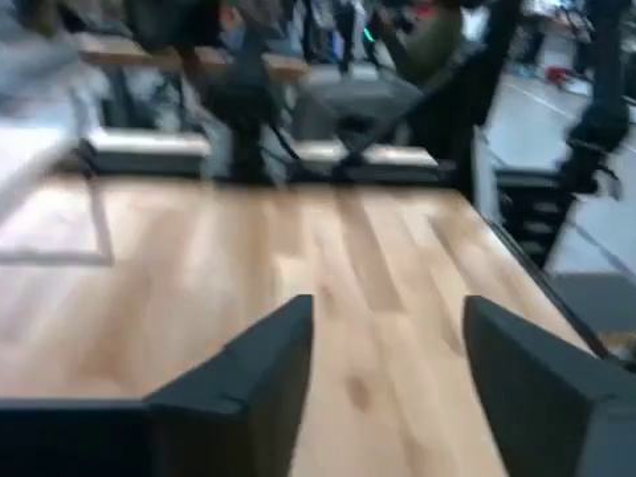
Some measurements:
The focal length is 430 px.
Is the surface at (408,255) more remote from the camera than the surface at (525,186)?
Options: Yes | No
No
Could you estimate how far the surface at (277,302) is from the camera?
Options: 46 cm | 70 cm | 30 cm
46 cm
Guess how far the surface at (171,215) is from the lens.
Options: 60 cm | 33 cm | 18 cm
60 cm
what is distance of the surface at (48,142) to the camera
Options: 11 cm | 40 cm | 20 cm | 5 cm
40 cm
Compare the depth of the surface at (39,282) and the surface at (429,211). Which is farther?
Options: the surface at (429,211) | the surface at (39,282)
the surface at (429,211)
